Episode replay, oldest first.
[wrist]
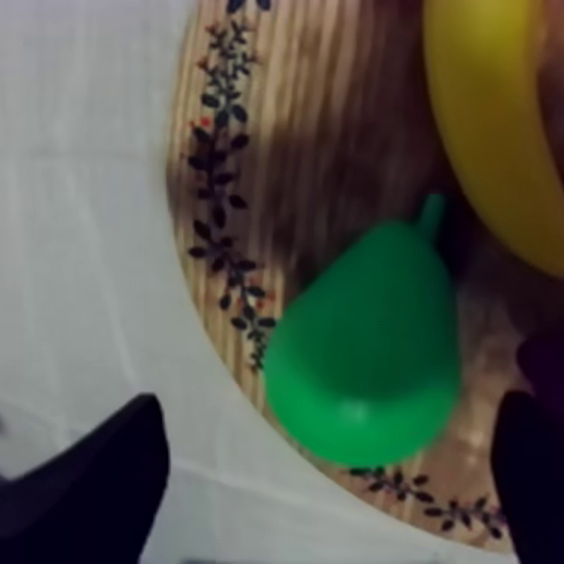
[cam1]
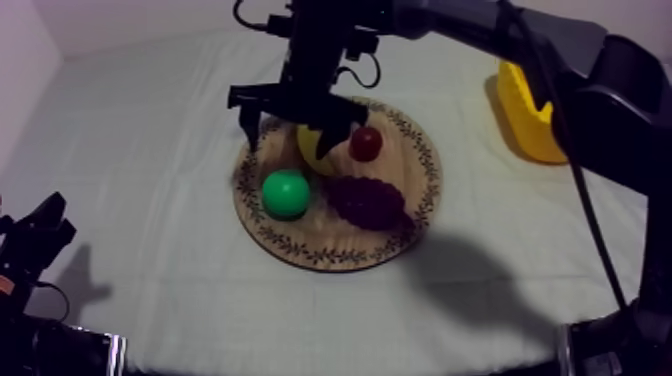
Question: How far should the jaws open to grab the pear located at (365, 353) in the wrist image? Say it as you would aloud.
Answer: Sixty-three millimetres.

